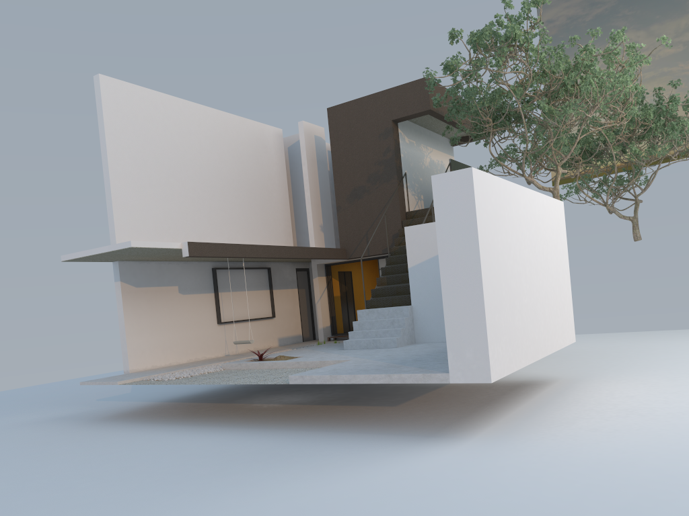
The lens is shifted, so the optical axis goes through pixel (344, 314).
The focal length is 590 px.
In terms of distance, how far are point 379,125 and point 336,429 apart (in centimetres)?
855

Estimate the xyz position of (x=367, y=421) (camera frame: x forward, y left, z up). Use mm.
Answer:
(8196, -320, -1486)

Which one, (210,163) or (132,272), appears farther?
(210,163)

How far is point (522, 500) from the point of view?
15.2ft

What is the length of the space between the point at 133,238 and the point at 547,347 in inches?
318

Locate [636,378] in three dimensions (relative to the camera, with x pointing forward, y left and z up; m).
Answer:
(9.57, -4.70, -1.04)

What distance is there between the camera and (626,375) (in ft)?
32.5

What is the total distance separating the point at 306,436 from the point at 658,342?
10291 millimetres

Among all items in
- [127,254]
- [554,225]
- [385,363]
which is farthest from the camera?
[127,254]

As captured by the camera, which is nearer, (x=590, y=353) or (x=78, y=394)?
(x=590, y=353)

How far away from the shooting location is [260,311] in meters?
14.8

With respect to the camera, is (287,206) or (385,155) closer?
(385,155)

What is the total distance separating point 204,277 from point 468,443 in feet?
27.7

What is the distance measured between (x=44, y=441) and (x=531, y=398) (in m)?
7.33

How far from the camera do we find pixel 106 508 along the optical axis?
17.8 ft

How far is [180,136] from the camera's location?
42.7 feet

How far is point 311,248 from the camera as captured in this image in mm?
13468

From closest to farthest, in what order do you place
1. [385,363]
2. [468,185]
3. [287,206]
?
1. [468,185]
2. [385,363]
3. [287,206]

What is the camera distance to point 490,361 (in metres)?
6.50

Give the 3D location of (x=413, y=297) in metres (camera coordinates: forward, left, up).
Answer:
(11.38, -1.32, 0.32)

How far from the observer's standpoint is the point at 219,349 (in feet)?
44.4

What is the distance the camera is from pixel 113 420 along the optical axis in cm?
1030

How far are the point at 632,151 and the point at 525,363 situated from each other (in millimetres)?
10348
